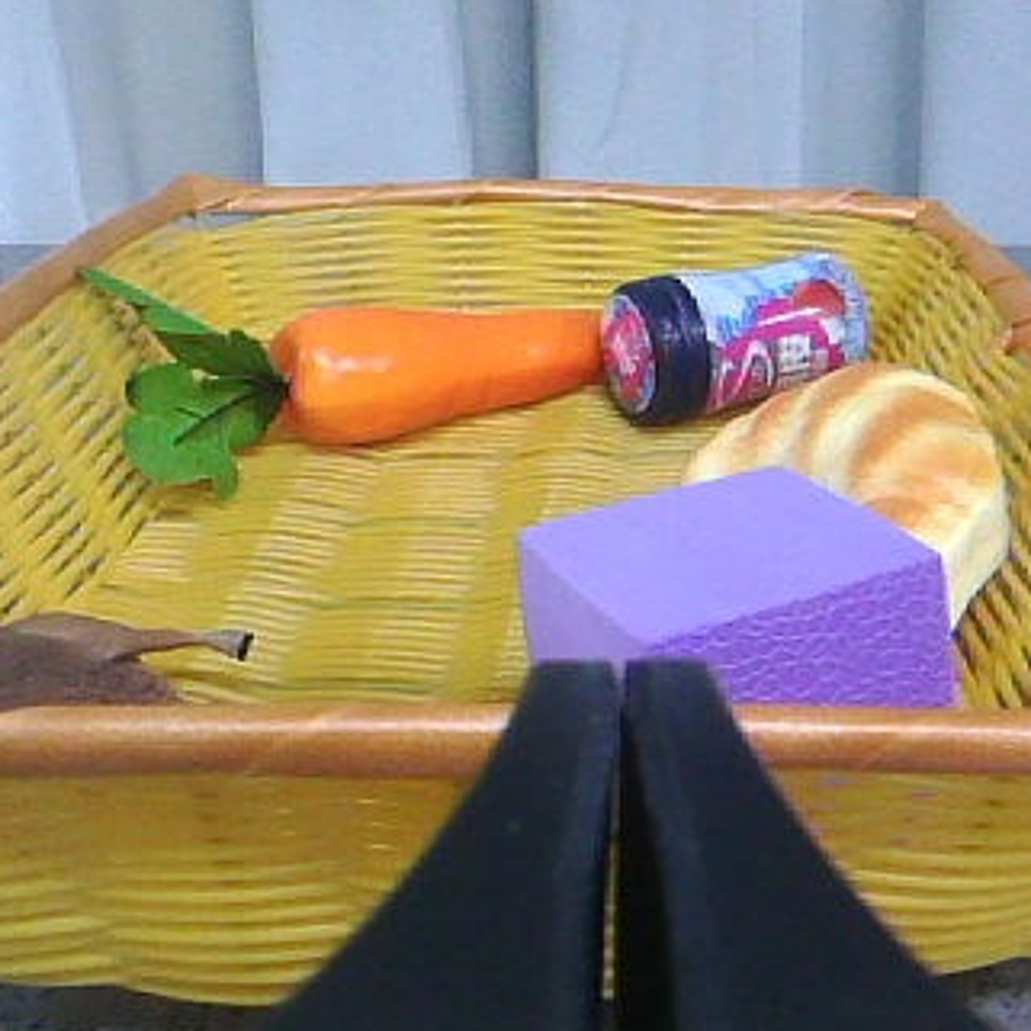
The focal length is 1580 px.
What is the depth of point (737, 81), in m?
0.704
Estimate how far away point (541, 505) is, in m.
0.444
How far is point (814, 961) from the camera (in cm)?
7.5
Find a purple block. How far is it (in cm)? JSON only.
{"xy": [762, 576], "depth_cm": 26.8}
